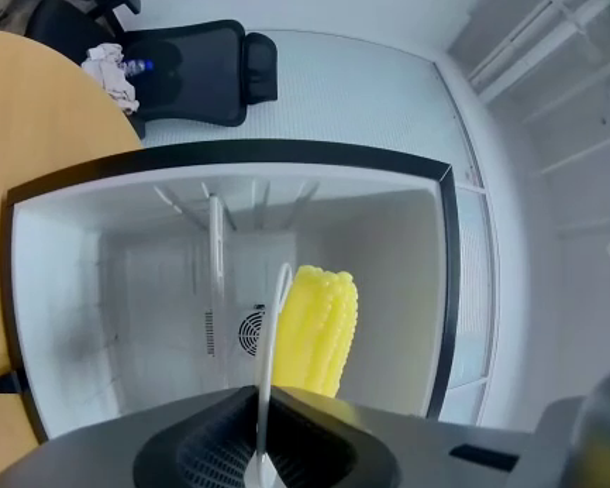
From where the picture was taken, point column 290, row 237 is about 35.0cm away.
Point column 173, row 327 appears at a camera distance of 28.4cm.
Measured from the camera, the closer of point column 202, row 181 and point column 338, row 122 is point column 202, row 181.
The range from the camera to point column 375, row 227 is 24.9cm.
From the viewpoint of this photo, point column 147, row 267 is 28.8cm away.
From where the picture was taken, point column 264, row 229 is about 32.4cm away.
